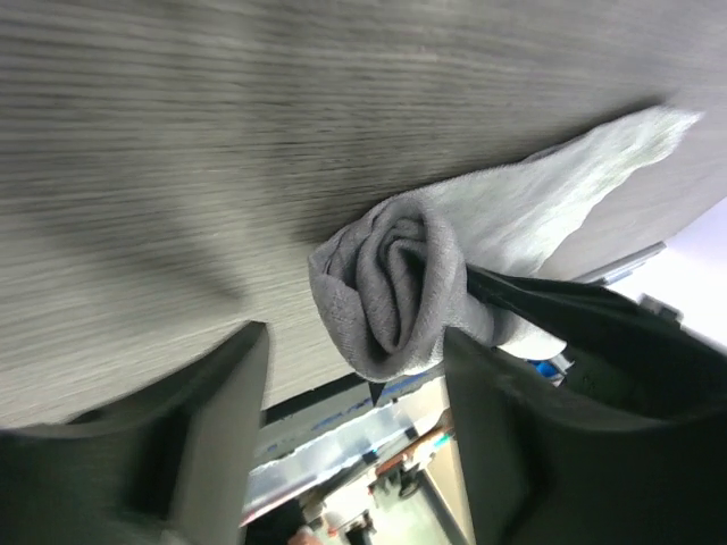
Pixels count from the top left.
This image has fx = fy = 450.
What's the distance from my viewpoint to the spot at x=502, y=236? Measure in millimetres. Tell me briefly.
The camera is separated from the spot at x=502, y=236 by 213 millimetres.
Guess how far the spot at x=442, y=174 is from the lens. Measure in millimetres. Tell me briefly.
The camera is separated from the spot at x=442, y=174 by 149 millimetres.
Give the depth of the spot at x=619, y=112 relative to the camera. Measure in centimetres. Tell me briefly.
The distance from the camera to the spot at x=619, y=112 is 18.4 centimetres.
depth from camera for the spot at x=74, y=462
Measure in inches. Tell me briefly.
Seen from the camera, the spot at x=74, y=462 lies at a depth of 1.9 inches.
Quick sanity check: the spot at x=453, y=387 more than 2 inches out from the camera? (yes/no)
yes
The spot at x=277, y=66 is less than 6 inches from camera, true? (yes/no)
yes
